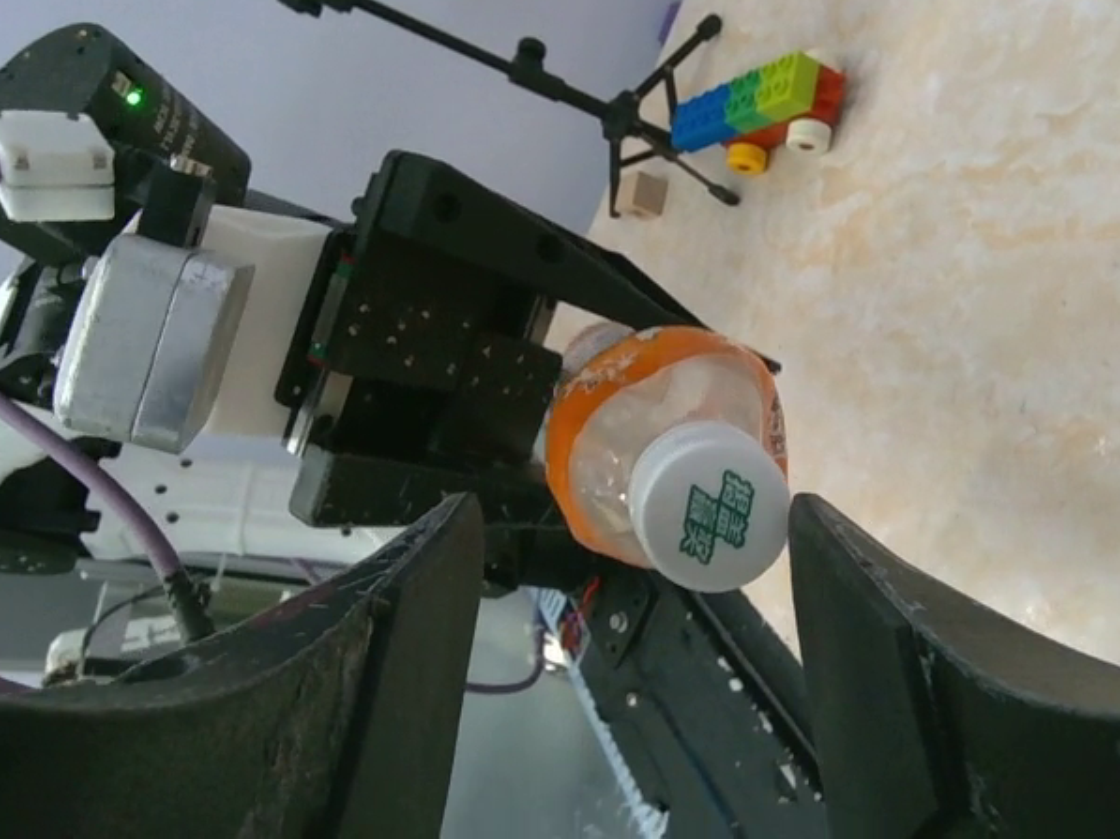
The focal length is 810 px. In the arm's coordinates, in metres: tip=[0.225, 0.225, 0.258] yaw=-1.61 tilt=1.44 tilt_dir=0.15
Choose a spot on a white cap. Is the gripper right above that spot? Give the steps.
White cap: pixel (710, 492)
Going straight down, the gripper lands at: (644, 507)
Gap right in the image: about 0.009 m
Gap up in the image: about 0.001 m
Image right, in the arm's axes = (cos(yaw), sin(yaw)) = (cos(-1.61), sin(-1.61)) = (-0.039, -0.999)
Image up, in the arm's axes = (-sin(yaw), cos(yaw)) = (0.999, -0.039)
Move = gap right * image right + gap up * image up = 0.009 * (-0.039, -0.999) + 0.001 * (0.999, -0.039) = (0.001, -0.009) m
New position = tip + move = (0.225, 0.225) + (0.001, -0.009) = (0.226, 0.216) m
Length of the move = sqrt(0.001^2 + (-0.009)^2) = 0.009 m
Lined up (within 0.02 m)? 0.009 < 0.02, so yes
